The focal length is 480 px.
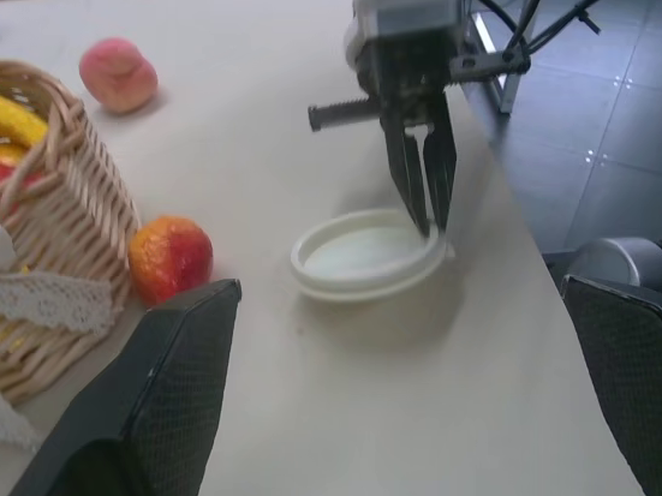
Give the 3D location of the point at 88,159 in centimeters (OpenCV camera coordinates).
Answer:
(-12.7, -4.6, 25.1)

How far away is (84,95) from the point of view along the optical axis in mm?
462

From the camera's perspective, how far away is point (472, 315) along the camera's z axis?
0.262 metres

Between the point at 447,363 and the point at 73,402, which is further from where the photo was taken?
the point at 447,363

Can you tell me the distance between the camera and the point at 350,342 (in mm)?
258

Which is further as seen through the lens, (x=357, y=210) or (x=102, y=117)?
(x=102, y=117)

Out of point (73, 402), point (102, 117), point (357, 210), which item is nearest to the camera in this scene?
point (73, 402)

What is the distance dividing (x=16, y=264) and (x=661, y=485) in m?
0.235

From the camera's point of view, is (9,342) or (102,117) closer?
(9,342)

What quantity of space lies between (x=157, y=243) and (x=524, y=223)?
0.227 meters

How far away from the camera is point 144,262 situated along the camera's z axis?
26.9cm

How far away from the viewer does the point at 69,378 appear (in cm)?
26.1

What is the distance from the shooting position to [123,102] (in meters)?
0.431

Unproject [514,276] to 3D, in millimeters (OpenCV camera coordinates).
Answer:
(109, 17, 277)

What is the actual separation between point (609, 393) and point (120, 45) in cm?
45.8

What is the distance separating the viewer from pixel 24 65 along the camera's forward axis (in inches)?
11.80

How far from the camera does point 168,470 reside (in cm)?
6.5

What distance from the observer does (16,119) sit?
302 mm

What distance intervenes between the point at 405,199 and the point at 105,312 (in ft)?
0.579

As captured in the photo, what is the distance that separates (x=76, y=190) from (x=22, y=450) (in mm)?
133

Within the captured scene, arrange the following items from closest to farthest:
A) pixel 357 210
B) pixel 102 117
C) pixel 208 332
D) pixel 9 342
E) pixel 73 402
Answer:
pixel 73 402
pixel 208 332
pixel 9 342
pixel 357 210
pixel 102 117

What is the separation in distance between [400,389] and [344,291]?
0.060 m

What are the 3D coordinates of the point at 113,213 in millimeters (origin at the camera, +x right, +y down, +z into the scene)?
(-122, -19, 270)
